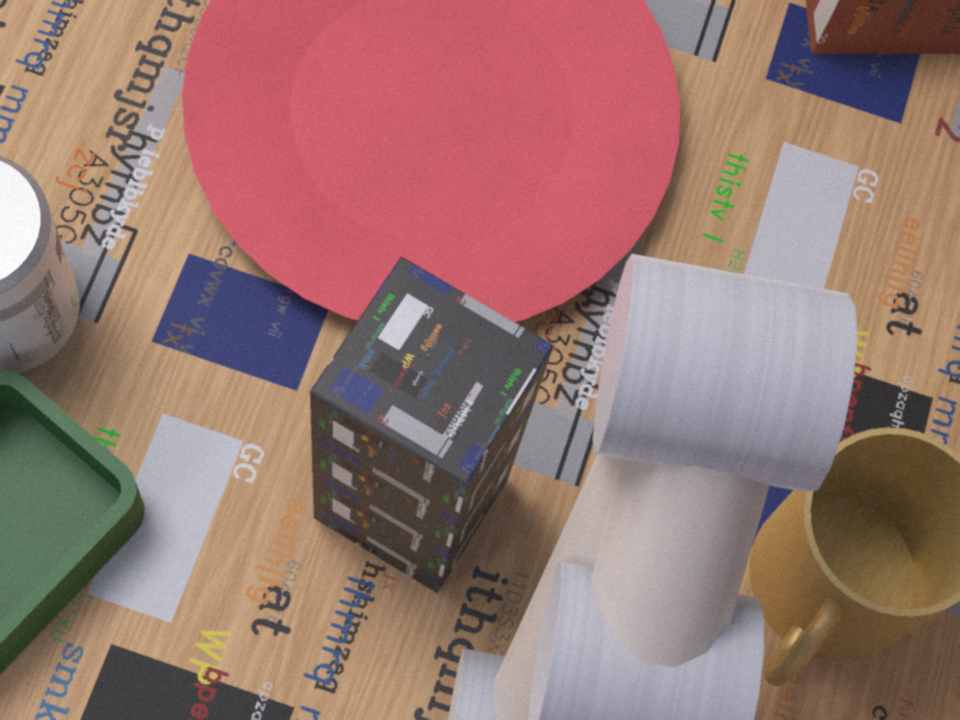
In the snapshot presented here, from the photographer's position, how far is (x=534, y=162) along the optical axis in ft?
3.139

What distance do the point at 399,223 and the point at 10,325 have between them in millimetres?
212

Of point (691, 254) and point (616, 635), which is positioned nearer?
point (616, 635)

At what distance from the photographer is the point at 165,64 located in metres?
0.964

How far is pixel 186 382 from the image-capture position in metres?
0.905

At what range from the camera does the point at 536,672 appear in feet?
2.333

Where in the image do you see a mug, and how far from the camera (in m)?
(867,544), 0.900 m

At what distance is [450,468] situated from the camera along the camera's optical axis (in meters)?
0.694

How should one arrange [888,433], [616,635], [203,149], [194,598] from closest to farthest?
[616,635] → [888,433] → [194,598] → [203,149]

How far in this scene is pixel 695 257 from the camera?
0.950 metres

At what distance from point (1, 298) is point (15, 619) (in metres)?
0.146

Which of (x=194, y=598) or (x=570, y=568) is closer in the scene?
(x=570, y=568)

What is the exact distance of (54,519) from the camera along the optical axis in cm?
87.3

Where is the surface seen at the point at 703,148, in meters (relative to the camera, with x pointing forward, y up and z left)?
(0.972, 0.115, -0.121)

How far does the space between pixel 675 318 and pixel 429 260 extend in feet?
1.126

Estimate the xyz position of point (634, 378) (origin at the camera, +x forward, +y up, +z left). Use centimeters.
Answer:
(59.8, -0.6, -5.2)

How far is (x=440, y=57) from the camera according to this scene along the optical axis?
3.194 ft

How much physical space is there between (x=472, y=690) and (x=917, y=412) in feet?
0.975
